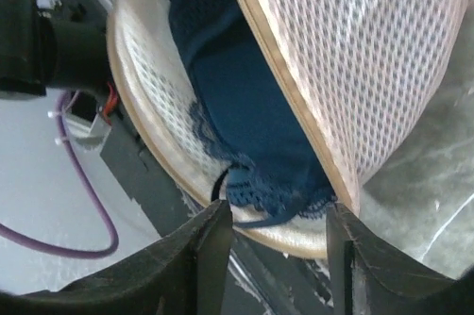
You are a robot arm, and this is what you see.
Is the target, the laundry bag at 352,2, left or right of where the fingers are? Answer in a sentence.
To line up with the laundry bag at 352,2, the gripper must shift right.
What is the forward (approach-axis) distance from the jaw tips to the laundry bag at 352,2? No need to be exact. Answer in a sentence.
Only counting the approach direction, the laundry bag at 352,2 is forward of the fingertip plane by 6 cm.
